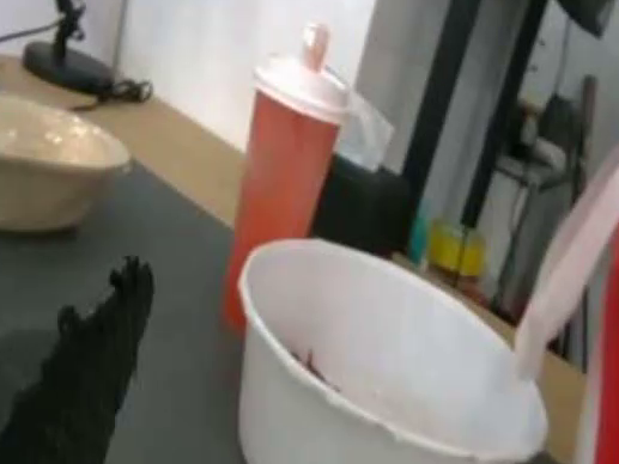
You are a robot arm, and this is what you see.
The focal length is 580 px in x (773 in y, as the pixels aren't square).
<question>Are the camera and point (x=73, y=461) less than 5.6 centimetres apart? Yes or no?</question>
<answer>No</answer>
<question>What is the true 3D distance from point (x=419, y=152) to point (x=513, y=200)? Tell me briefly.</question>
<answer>Close to 89.0 centimetres.</answer>
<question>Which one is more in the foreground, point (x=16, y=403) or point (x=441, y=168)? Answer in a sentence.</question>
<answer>It's point (x=16, y=403).</answer>
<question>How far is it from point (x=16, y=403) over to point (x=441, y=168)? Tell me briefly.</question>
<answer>Looks like 133.6 centimetres.</answer>
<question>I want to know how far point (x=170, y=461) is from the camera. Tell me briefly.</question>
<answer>Roughly 40.4 centimetres.</answer>
